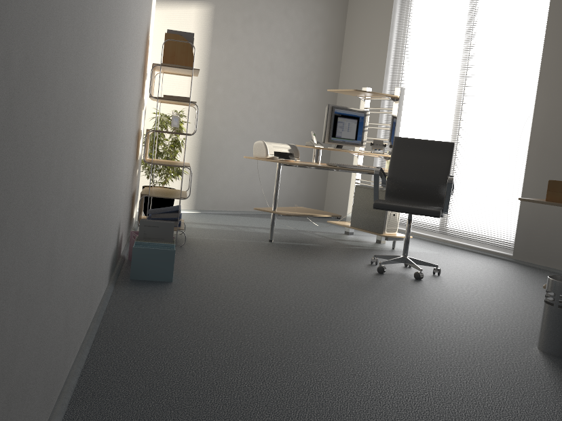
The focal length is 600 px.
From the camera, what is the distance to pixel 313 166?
5108 mm

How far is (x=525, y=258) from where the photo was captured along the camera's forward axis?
5.71 meters

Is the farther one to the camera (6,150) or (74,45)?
(74,45)

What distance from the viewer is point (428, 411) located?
2145mm

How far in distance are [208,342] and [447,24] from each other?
5.23 m

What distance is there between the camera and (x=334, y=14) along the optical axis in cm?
762

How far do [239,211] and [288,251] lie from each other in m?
2.29

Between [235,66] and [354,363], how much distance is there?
16.3 ft

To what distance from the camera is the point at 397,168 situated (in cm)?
485

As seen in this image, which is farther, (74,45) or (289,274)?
(289,274)

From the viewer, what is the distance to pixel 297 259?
185 inches

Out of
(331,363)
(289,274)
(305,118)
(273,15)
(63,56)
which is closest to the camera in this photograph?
(63,56)

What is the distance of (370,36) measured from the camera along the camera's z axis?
740cm

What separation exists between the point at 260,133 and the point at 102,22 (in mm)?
5215

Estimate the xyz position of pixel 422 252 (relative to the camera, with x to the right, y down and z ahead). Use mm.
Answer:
(1356, 402, 5767)

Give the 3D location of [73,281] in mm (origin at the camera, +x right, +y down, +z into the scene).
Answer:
(-673, 231, 1963)

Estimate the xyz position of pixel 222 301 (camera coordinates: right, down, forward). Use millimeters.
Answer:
(-315, 493, 3276)

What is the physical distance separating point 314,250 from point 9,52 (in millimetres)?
4329

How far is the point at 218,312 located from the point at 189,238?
210 cm

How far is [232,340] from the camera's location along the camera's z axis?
2660 mm

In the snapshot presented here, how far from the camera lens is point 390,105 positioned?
23.6 ft

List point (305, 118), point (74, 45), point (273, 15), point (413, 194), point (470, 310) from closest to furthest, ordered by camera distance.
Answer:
point (74, 45), point (470, 310), point (413, 194), point (273, 15), point (305, 118)

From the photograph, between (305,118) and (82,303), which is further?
(305,118)
